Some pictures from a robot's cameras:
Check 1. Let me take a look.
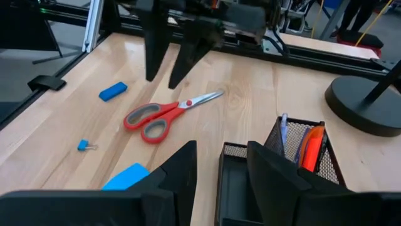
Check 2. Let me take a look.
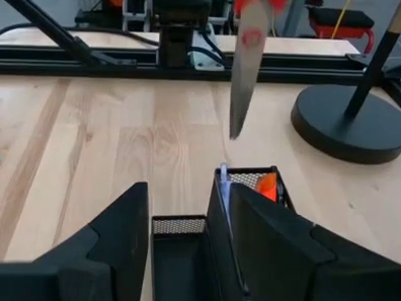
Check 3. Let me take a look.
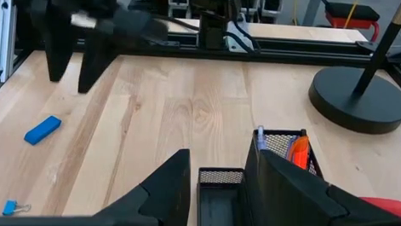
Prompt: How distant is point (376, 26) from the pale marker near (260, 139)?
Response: approximately 243.3 centimetres

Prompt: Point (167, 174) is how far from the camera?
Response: approximately 8.1 centimetres

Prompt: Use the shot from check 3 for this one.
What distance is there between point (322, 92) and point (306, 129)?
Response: approximately 7.5 centimetres

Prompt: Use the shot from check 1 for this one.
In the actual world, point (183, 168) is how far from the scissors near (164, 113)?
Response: approximately 27.8 centimetres

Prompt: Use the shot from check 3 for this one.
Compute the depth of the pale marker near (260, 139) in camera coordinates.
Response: approximately 26.8 centimetres

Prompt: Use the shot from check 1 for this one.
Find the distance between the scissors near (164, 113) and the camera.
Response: approximately 34.4 centimetres

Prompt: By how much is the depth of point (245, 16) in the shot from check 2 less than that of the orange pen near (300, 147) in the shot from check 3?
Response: 7.6 centimetres

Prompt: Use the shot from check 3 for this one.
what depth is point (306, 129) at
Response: approximately 42.3 centimetres

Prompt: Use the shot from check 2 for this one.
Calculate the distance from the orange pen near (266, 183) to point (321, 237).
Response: approximately 20.1 centimetres

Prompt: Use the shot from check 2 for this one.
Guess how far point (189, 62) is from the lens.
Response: approximately 55.2 centimetres

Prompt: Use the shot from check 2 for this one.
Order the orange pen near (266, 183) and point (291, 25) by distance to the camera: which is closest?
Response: the orange pen near (266, 183)

